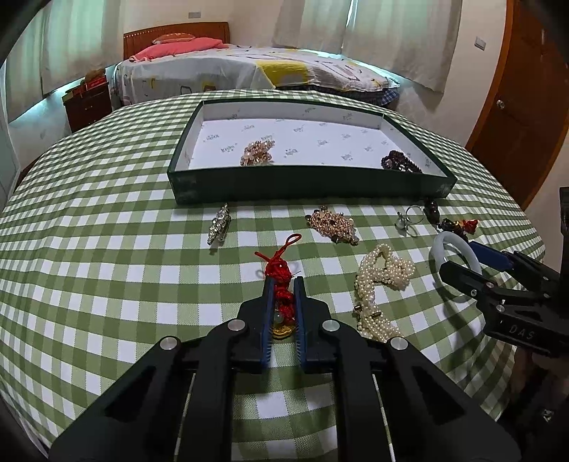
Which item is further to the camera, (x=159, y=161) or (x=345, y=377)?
(x=159, y=161)

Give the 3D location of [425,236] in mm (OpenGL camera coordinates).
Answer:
(140, -7, -187)

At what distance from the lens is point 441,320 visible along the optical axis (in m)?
0.127

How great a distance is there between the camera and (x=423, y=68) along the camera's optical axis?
3.348ft

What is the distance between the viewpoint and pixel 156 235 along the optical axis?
152 millimetres

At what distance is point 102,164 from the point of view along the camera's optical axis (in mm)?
209

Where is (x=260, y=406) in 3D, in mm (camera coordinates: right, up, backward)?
(-13, -92, -86)

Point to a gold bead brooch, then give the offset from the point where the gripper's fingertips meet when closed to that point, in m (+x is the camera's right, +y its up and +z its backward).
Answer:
(332, 223), offset (0.039, 0.040, -0.045)

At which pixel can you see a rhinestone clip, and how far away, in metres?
[218, 224], 0.157 metres

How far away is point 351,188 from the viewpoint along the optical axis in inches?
7.76

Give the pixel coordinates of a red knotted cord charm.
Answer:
(281, 273)

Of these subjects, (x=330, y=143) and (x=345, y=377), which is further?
(x=330, y=143)

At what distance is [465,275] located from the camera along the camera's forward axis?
0.119 meters

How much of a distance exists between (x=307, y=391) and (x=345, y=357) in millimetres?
58

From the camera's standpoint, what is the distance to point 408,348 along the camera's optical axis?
0.061m

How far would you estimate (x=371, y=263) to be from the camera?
0.153 m

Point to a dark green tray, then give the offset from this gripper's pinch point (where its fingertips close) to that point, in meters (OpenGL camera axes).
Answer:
[306,184], offset (0.018, 0.073, -0.054)

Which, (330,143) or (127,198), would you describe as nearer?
(127,198)

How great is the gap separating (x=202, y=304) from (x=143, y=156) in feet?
0.702

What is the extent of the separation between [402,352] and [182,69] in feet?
3.339

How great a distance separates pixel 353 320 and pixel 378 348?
6.0cm
